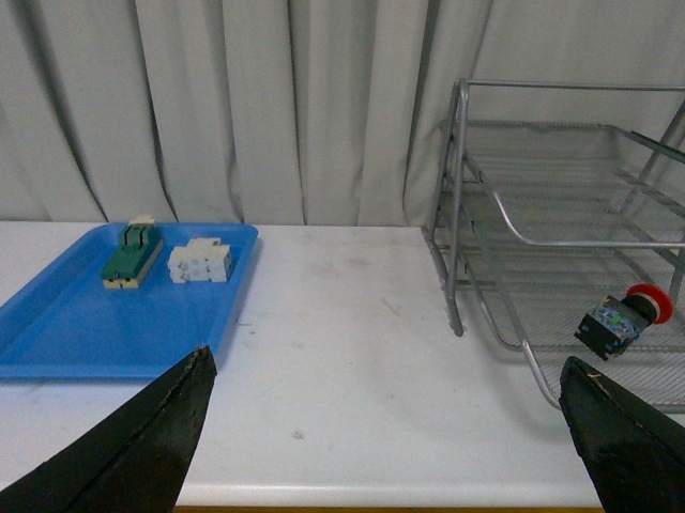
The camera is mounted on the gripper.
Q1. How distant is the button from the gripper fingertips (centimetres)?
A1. 33.3cm.

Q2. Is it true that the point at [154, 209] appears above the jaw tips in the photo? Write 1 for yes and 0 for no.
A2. 1.

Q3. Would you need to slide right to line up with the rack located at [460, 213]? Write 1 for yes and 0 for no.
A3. 1

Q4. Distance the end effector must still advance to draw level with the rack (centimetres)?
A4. 39.2cm.

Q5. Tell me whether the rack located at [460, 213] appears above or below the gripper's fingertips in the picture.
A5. Above.

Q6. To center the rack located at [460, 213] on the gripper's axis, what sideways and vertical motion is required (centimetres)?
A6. Right by 13.3cm, then down by 13.4cm.

